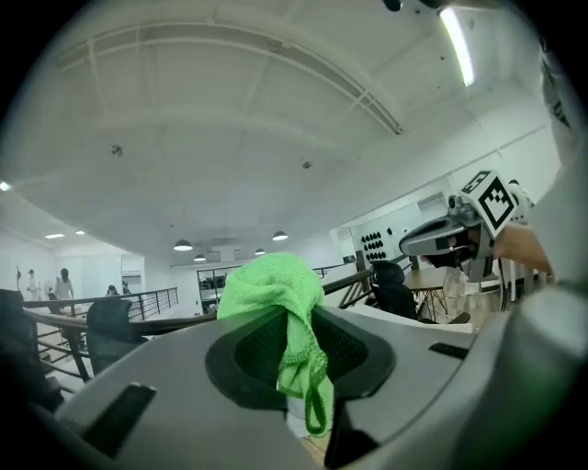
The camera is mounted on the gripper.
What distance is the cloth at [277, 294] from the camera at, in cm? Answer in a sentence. From where the picture was taken, the cloth at [277, 294] is about 10.0 centimetres away.
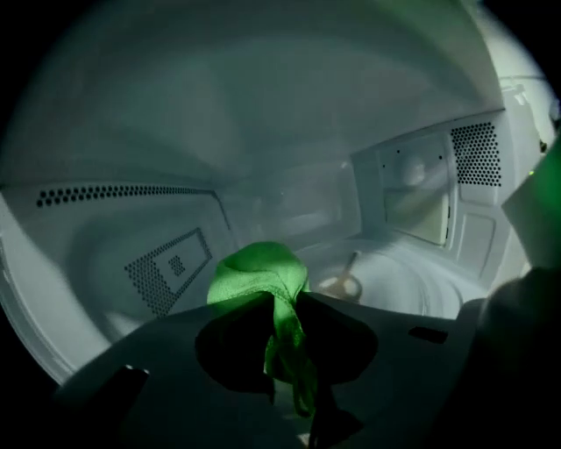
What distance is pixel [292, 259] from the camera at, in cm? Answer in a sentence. From where the picture was taken, pixel [292, 259] is about 10.5 centimetres away.
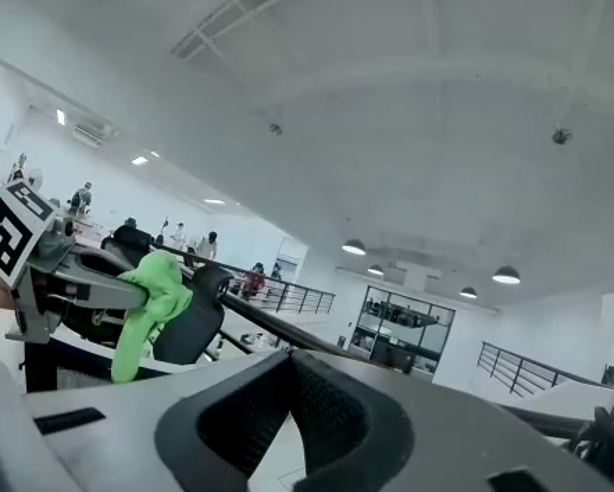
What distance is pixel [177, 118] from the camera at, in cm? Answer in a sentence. From where the picture was taken, pixel [177, 118] is about 228.3 centimetres away.
